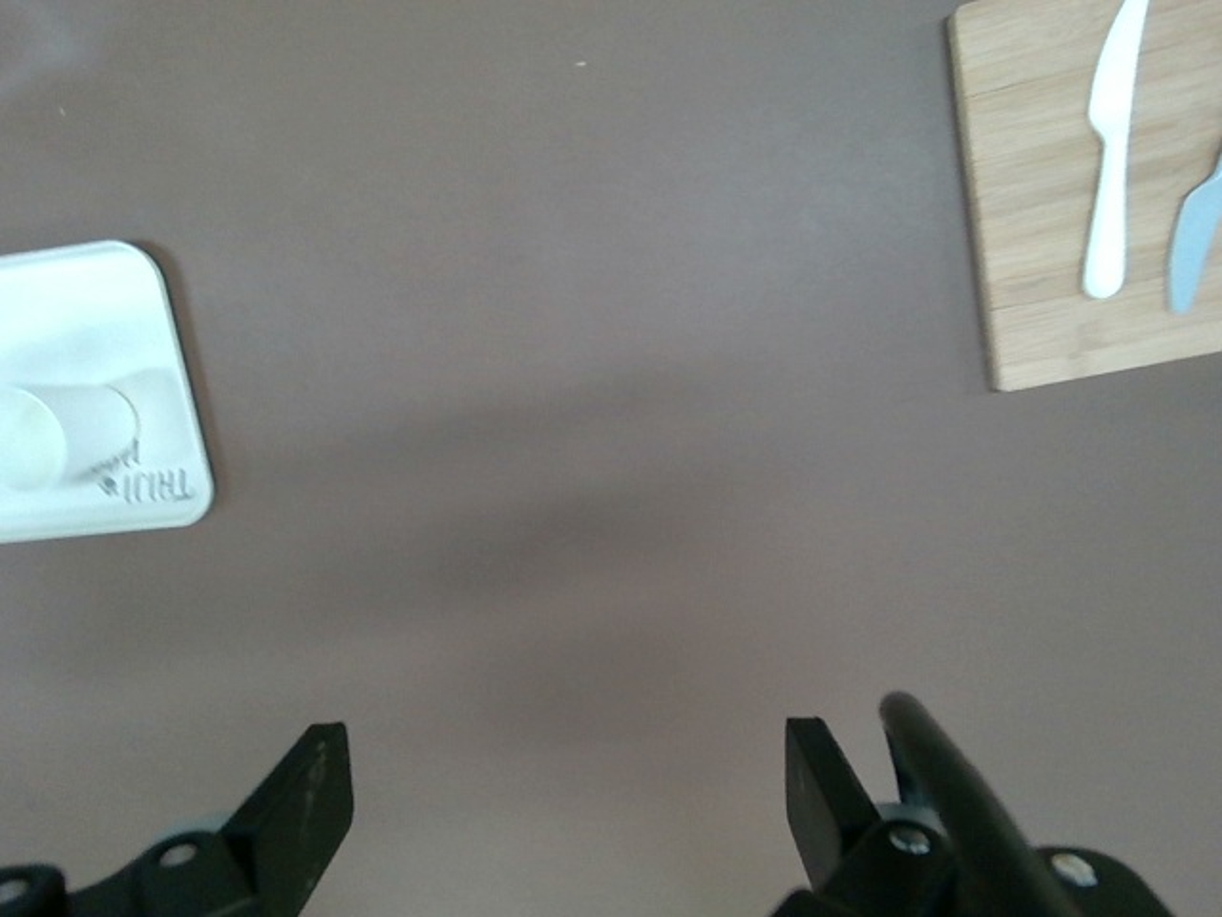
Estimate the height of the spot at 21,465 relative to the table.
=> It's 3.1 inches up.
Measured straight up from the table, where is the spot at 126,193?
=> Its height is 0.0 inches.
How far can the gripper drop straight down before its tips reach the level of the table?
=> The drop is 14.9 inches.
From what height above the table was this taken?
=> The camera is at 20.6 inches.
